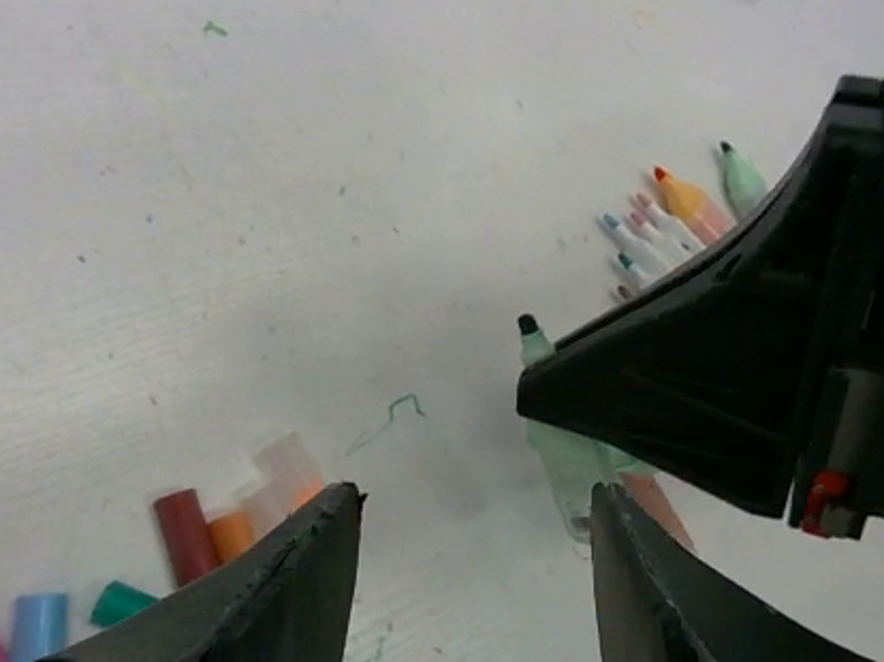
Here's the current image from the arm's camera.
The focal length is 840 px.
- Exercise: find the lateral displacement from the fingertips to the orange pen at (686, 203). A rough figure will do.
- 3 inches right
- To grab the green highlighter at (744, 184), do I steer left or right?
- Right
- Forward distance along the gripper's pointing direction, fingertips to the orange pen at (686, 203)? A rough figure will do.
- 9 inches
